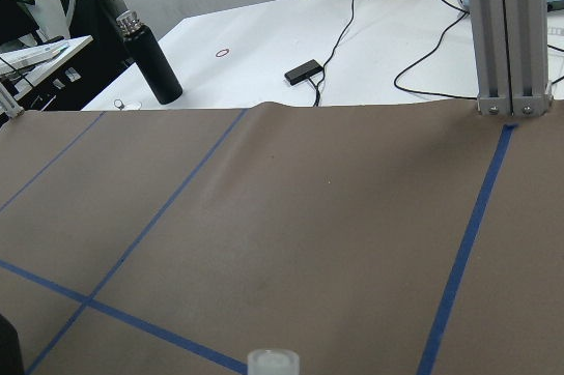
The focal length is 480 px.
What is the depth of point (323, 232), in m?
0.522
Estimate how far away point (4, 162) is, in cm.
108.5
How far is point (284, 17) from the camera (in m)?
1.328
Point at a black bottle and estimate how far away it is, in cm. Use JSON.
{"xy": [141, 44], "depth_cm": 112.0}
